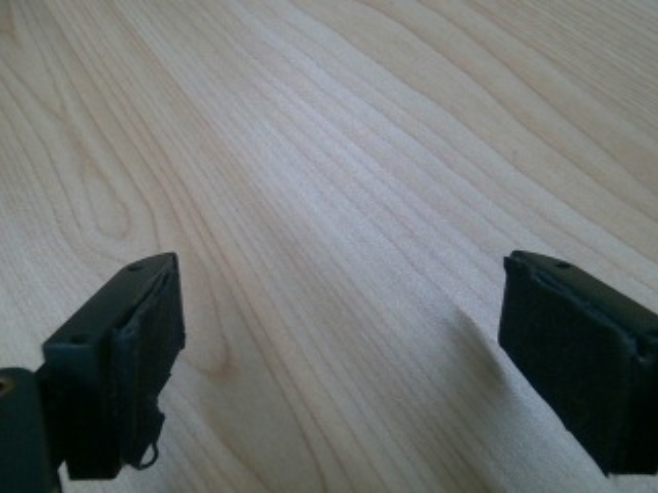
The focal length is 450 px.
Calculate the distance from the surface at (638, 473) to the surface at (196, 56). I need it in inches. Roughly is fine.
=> It comes to 6 inches.
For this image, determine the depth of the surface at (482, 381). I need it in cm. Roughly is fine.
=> It's about 11 centimeters away.
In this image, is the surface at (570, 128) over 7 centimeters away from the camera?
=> yes
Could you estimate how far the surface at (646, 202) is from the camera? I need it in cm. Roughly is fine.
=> Its depth is about 13 centimeters.
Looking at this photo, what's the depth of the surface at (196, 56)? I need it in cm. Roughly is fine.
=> It's roughly 15 centimeters from the lens.
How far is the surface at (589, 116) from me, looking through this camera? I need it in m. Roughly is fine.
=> Around 0.14 meters.
